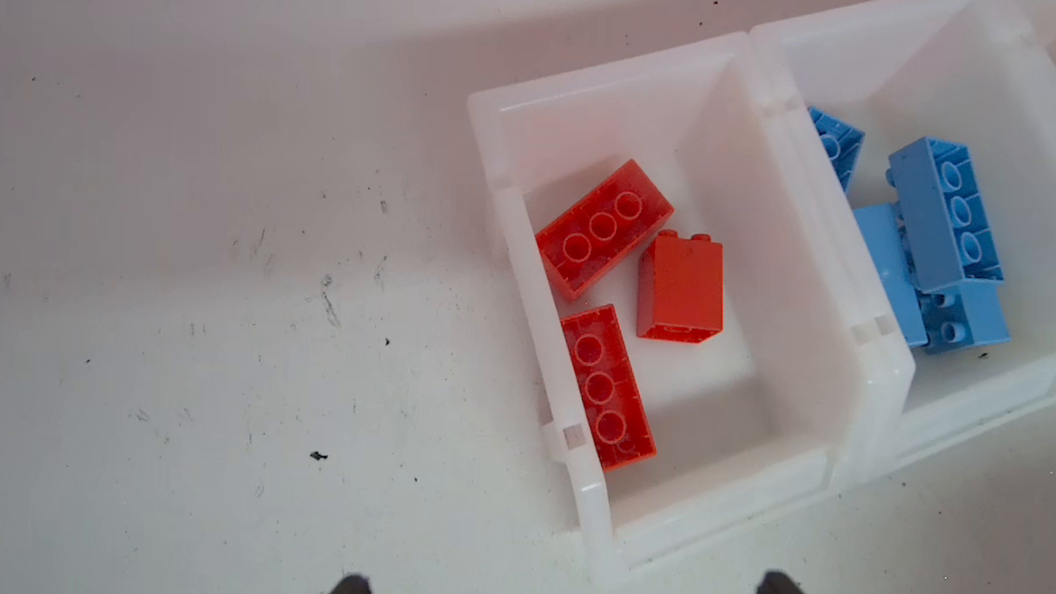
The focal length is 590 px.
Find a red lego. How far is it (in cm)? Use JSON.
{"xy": [615, 218], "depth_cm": 27.8}
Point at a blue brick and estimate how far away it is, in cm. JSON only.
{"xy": [951, 243], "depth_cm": 25.1}
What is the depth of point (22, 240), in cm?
26.6
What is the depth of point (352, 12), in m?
0.315
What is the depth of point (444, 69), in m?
0.312
